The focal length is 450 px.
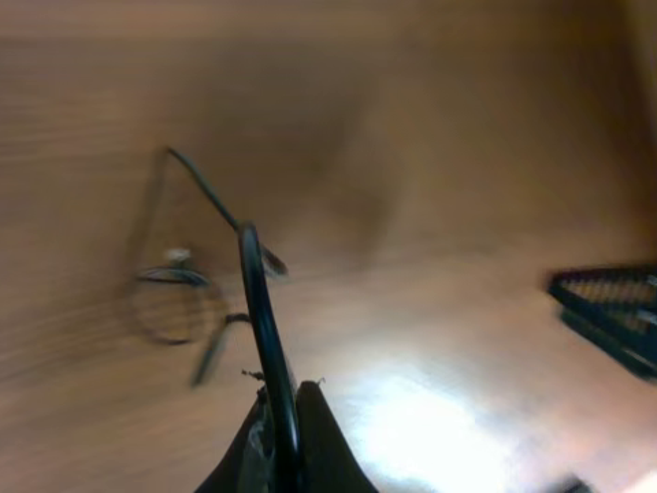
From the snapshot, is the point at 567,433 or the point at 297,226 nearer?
the point at 297,226

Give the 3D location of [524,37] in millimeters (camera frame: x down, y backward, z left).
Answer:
(-296, -645, -277)

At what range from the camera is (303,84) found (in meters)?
0.473

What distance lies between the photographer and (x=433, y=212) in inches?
20.98

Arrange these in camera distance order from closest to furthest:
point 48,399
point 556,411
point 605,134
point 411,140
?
point 48,399 < point 411,140 < point 556,411 < point 605,134

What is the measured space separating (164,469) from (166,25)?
0.404 meters

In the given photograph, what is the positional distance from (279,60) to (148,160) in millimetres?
177

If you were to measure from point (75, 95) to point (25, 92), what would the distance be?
0.125 ft

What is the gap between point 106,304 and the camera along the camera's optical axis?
1.191 feet

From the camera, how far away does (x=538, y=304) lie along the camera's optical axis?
1.953 ft

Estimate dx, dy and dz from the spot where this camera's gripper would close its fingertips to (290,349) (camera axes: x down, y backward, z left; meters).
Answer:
(0.067, -0.339, 0.030)

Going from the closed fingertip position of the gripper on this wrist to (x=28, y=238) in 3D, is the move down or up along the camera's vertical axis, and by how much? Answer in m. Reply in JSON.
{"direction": "up", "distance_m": 0.040}

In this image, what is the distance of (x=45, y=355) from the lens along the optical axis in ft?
1.113

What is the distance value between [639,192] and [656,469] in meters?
0.412

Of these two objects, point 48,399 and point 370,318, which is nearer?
point 48,399

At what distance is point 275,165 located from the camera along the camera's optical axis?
44.8 centimetres

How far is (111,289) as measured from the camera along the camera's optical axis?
366 millimetres

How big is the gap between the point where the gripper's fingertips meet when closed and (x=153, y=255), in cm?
32.7

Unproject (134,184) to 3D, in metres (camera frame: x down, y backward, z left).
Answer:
(-0.055, -0.384, 0.172)

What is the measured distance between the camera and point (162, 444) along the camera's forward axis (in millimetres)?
371

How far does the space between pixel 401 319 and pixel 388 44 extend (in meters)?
0.322

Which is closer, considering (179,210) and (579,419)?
(179,210)

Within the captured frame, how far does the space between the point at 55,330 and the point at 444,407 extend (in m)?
0.404

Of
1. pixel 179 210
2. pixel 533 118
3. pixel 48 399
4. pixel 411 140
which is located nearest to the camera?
pixel 48 399

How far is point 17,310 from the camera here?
1.094ft

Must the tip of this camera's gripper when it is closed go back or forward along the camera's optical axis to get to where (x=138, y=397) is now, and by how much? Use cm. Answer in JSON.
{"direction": "forward", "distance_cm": 27.2}

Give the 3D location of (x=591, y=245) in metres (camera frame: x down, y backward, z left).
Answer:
(-0.001, -0.659, -0.377)
